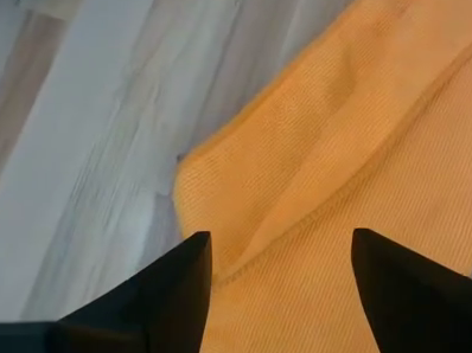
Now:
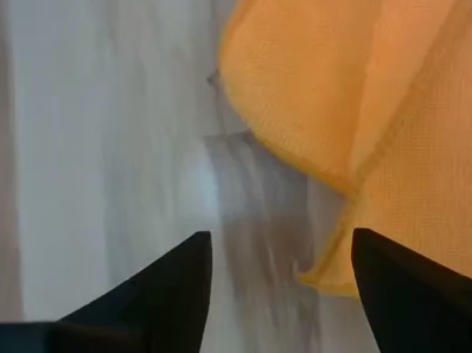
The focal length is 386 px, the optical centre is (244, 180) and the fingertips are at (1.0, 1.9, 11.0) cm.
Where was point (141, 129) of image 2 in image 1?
[115, 168]
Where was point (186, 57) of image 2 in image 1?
[169, 133]
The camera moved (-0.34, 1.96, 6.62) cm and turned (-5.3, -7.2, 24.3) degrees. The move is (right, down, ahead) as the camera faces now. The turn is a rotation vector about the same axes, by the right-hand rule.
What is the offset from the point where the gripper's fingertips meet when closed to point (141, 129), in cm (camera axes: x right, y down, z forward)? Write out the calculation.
In image 1: (115, 168)
Lens distortion: small
With the camera's turn undone = (115, 168) rotated by (5.3, 7.2, -24.3) degrees = (164, 177)
Disparity in y = 177 - 129 = 48 px
Pixels from centre = 177 - 180 = -3 px
Depth = (focal length · move down - pixels from centre · move ahead) / disparity = (386 · 1.96 - (-3) · 6.62) / 48 = (756.56 - (-19.86)) / 48 = 776.42 / 48 = 16.2 cm
Right of the camera = (x - centre x) · depth / focal length = (141 - 244) · 16.2 / 386 = -4.3 cm
Down from the camera = (y - centre y) · depth / focal length = (129 - 180) · 16.2 / 386 = -2.1 cm
From the fingertips = (right, down, depth) - fingertips = (-4.3, -2.1, 16.2) - (1.0, 1.9, 11.0) = (-5.3, -4.0, 5.2) cm
Between the fingers? no
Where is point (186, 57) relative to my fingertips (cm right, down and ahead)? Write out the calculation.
In image 1: (169, 133)
Lens distortion: small
With the camera's turn undone = (169, 133) rotated by (5.3, 7.2, -24.3) degrees = (196, 123)
Disparity in y = 123 - 57 = 66 px
Pixels from centre = 123 - 180 = -57 px
Depth = (focal length · move down - pixels from centre · move ahead) / disparity = (386 · 1.96 - (-57) · 6.62) / 66 = (756.56 - (-377.34)) / 66 = 1133.9 / 66 = 17.2 cm
Right of the camera = (x - centre x) · depth / focal length = (186 - 244) · 17.2 / 386 = -2.6 cm
Down from the camera = (y - centre y) · depth / focal length = (57 - 180) · 17.2 / 386 = -5.5 cm
From the fingertips = (right, down, depth) - fingertips = (-2.6, -5.5, 17.2) - (1.0, 1.9, 11.0) = (-3.6, -7.4, 6.2) cm
Between the fingers? no
